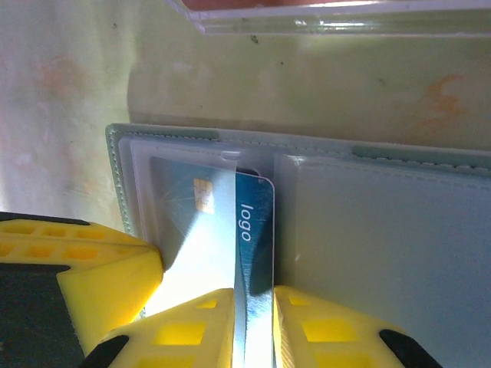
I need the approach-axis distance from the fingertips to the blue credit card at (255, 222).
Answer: 0.5 centimeters
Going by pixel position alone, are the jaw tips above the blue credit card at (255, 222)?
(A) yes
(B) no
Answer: (B)
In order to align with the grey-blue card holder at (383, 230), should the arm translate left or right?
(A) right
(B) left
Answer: (A)
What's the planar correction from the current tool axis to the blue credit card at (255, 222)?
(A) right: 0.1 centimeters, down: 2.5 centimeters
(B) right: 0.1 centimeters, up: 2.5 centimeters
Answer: (B)
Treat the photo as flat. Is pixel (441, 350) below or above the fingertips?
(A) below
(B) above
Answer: (A)
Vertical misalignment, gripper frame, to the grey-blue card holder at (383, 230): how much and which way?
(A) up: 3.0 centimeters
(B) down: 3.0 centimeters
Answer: (A)
